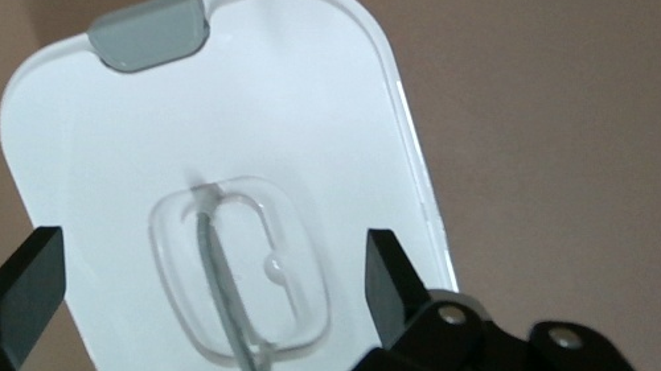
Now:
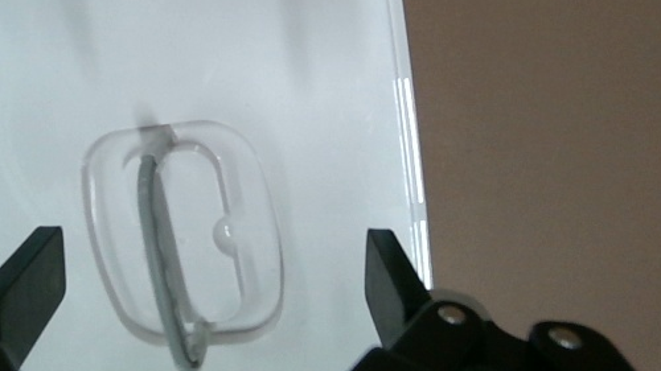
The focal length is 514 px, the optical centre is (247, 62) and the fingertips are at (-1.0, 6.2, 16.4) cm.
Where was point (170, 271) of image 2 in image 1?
[233, 305]
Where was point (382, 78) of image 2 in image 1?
[385, 125]
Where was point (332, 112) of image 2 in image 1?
[348, 157]
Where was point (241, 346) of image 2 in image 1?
[301, 360]
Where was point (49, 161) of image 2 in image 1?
[120, 225]
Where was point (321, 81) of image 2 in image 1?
[335, 133]
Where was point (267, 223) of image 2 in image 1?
[308, 254]
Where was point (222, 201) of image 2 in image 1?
[268, 240]
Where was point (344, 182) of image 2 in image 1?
[367, 212]
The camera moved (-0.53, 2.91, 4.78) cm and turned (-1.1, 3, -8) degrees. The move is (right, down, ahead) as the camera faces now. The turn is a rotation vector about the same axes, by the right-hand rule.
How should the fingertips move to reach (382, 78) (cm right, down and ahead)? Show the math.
In image 1: (385, 125)
Lens distortion: small
Without the rotation = (385, 125) rotated by (1.1, -3, 8) degrees = (347, 131)
Disparity in y = 131 - 78 = 53 px
Pixels from centre = 131 - 62 = 69 px
Depth = (focal length × move down - pixels from centre × move ahead) / disparity = (514 × 2.91 - 69 × 4.78) / 53 = (1495.74 - 329.82) / 53 = 1165.92 / 53 = 22.0 cm
Right of the camera = (x - centre x) × depth / focal length = (382 - 247) × 22.0 / 514 = 5.8 cm
Down from the camera = (y - centre y) × depth / focal length = (78 - 62) × 22.0 / 514 = 0.7 cm
From the fingertips = (right, down, depth) - fingertips = (5.8, 0.7, 22.0) - (-1.0, 6.2, 16.4) = (6.8, -5.5, 5.6) cm
Between the fingers? no
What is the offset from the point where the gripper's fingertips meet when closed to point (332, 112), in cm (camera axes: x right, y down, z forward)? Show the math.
In image 1: (348, 157)
Lens distortion: small
Without the rotation = (348, 157) rotated by (1.1, -3, 8) degrees = (307, 157)
Disparity in y = 157 - 112 = 45 px
Pixels from centre = 157 - 62 = 95 px
Depth = (focal length × move down - pixels from centre × move ahead) / disparity = (514 × 2.91 - 95 × 4.78) / 45 = (1495.74 - 454.1) / 45 = 1041.64 / 45 = 23.1 cm
Right of the camera = (x - centre x) × depth / focal length = (332 - 247) × 23.1 / 514 = 3.8 cm
Down from the camera = (y - centre y) × depth / focal length = (112 - 62) × 23.1 / 514 = 2.2 cm
From the fingertips = (right, down, depth) - fingertips = (3.8, 2.2, 23.1) - (-1.0, 6.2, 16.4) = (4.8, -4.0, 6.7) cm
Between the fingers? no
